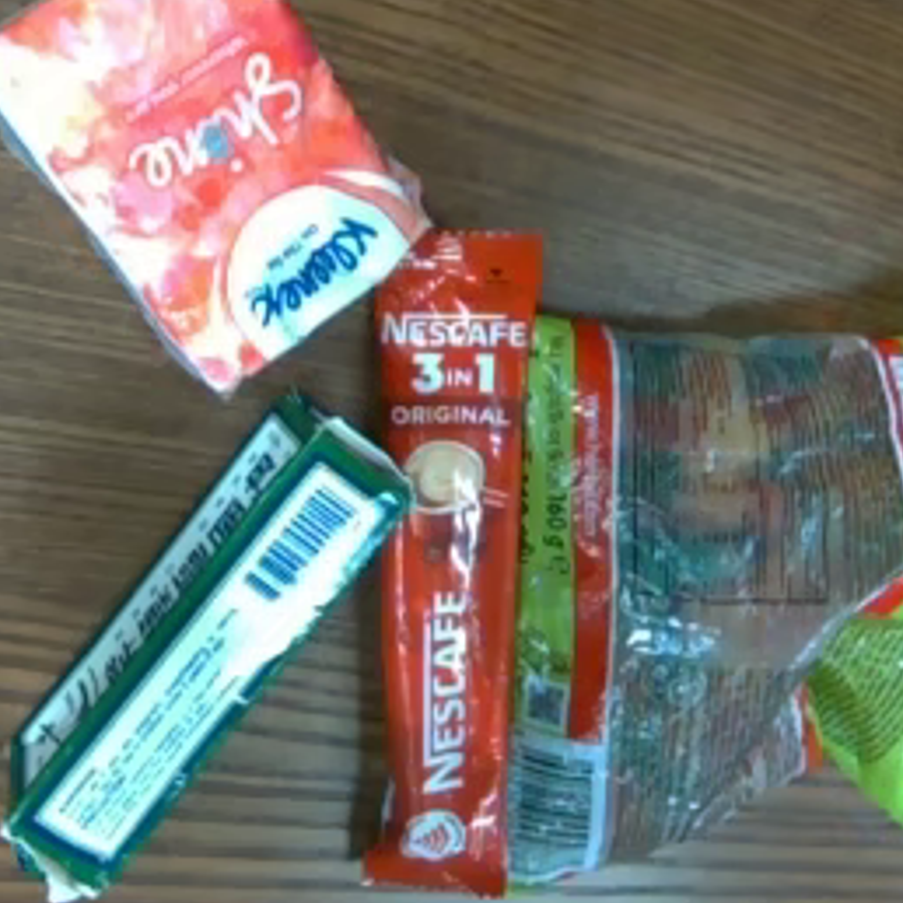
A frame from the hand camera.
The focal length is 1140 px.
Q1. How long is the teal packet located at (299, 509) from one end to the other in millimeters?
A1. 99 millimetres

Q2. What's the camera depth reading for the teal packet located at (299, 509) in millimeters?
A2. 210 millimetres

